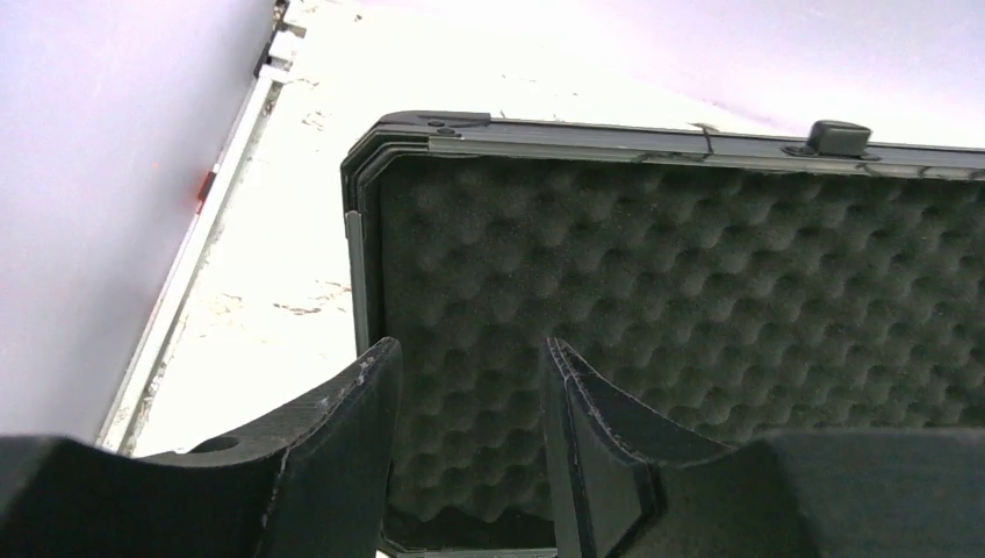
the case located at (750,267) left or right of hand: right
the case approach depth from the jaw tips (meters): 0.059
